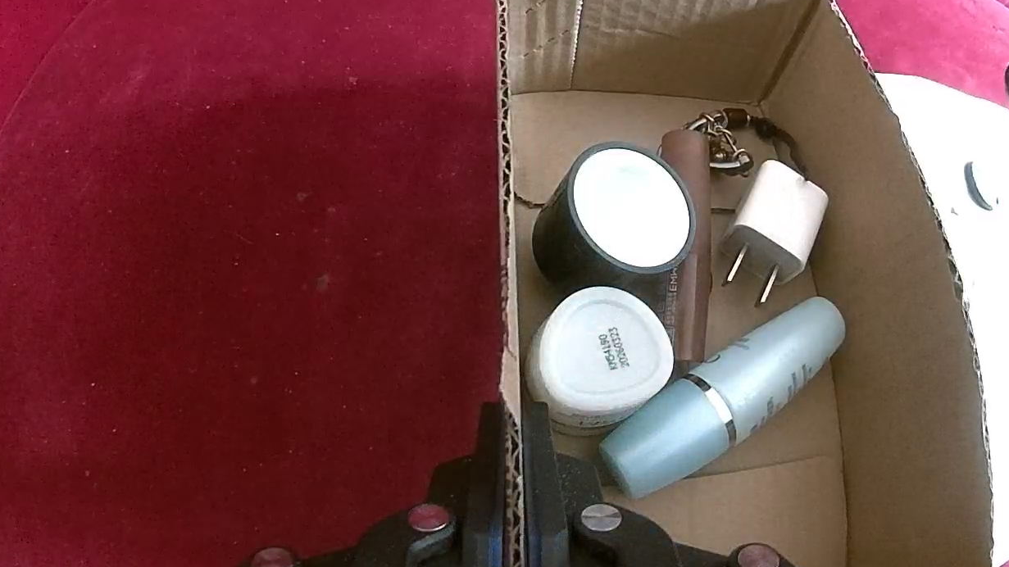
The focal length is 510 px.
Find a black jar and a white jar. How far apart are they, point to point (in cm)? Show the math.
Black jar: at (611, 222), depth ≈ 12.2 cm
White jar: at (599, 357), depth ≈ 11.9 cm
Difference in the image plane ≈ 3.3 cm
Depth difference = 12.2 - 11.9 = 0.3 cm
Straight-line distance = √(difference in the image plane² + depth difference²) = √(3.3² + 0.3²) = 3.3 cm
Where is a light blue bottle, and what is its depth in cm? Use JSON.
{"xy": [730, 402], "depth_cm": 12.4}
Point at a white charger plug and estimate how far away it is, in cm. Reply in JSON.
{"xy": [775, 222], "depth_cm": 13.9}
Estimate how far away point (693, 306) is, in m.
0.141
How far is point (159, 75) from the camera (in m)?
0.204
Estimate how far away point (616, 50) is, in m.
0.165
